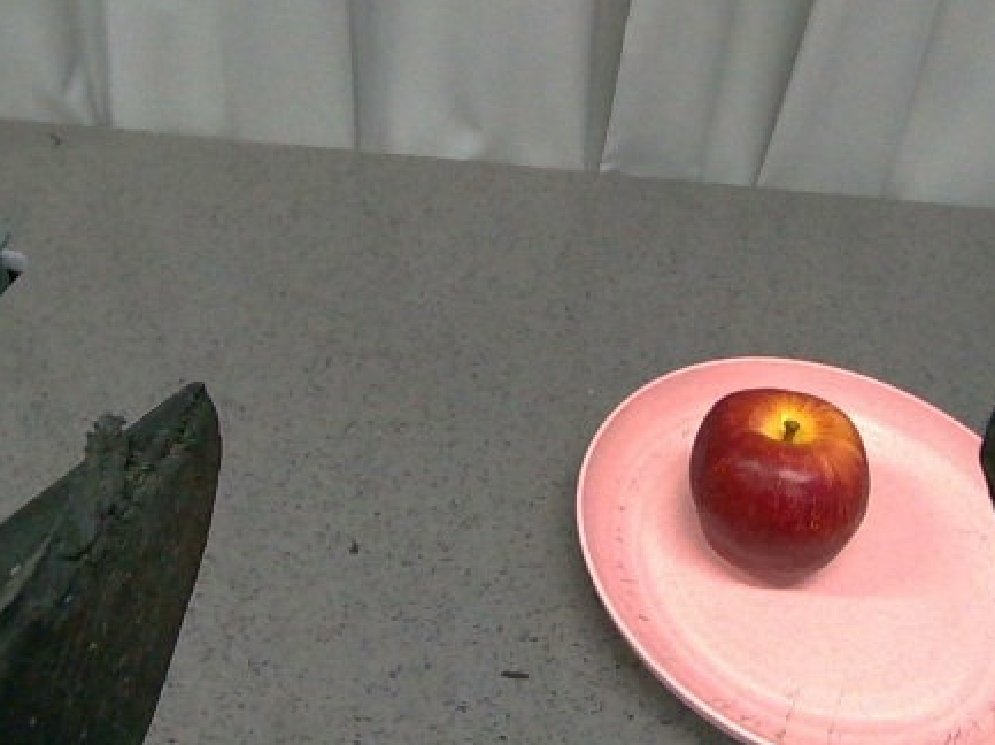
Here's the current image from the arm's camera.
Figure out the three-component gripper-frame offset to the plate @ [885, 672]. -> right: 14.9 centimeters, down: 27.8 centimeters, forward: 16.4 centimeters
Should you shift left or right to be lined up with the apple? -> right
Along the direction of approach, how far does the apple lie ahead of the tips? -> 21.0 centimeters
